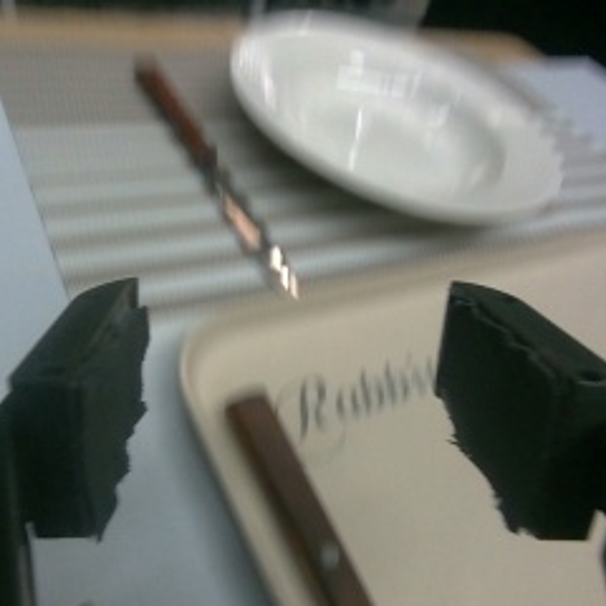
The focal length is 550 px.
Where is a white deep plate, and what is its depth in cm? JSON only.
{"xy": [390, 112], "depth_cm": 38.7}
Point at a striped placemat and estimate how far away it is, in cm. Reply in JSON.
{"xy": [132, 220], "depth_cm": 26.5}
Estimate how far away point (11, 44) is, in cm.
35.1
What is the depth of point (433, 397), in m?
0.23
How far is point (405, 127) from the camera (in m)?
0.38
